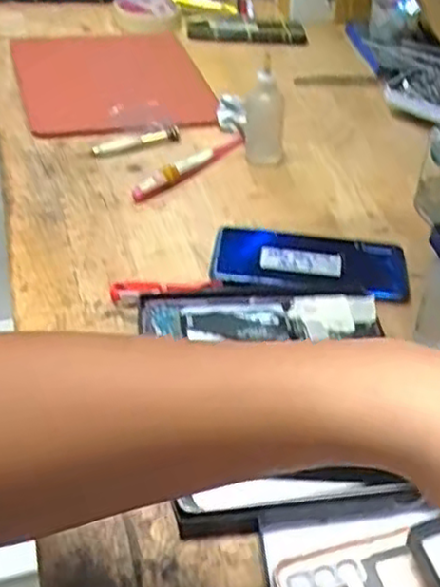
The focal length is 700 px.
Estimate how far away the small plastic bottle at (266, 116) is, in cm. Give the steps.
Edge pixels: (265, 53), (263, 165)
Real size across the view ≈ 10.8 cm
Size in pixels = √((265 - 263)² + (165 - 53)²) = 112 px
Depth = focal length · real size / size in pixels = 700 · 10.8 / 112 = 67.5 cm
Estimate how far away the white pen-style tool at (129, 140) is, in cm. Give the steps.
Edge pixels: (90, 152), (179, 132)
Real size across the view ≈ 8.9 cm
Size in pixels = √((179 - 90)² + (152 - 132)²) = 91 px
Depth = focal length · real size / size in pixels = 700 · 8.9 / 91 = 68.5 cm
